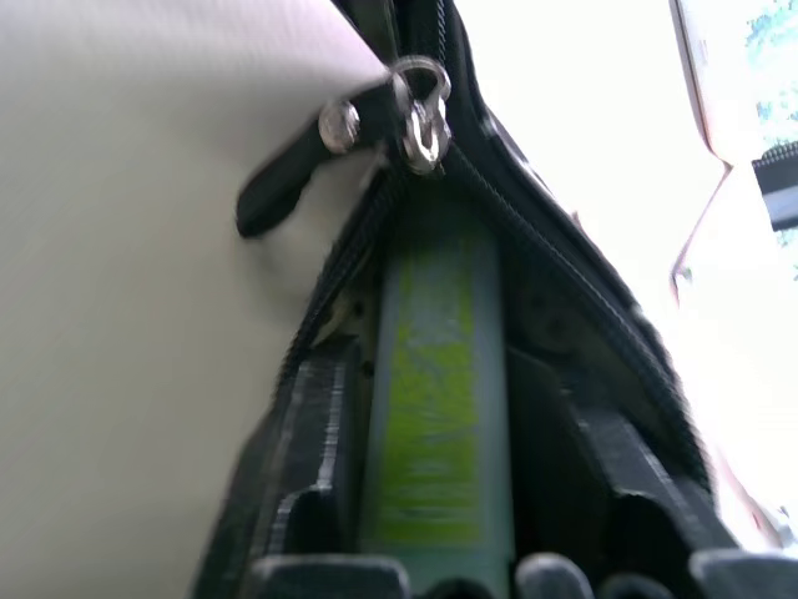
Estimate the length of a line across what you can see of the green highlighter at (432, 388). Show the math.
Actual span ≈ 2.1 cm
Opposite edges: (375, 385), (505, 393)
Span in pixels = √((505 − 375)² + (393 − 385)²) = 130 px
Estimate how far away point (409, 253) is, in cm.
8.9
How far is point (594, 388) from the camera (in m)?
0.07
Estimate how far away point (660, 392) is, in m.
0.07
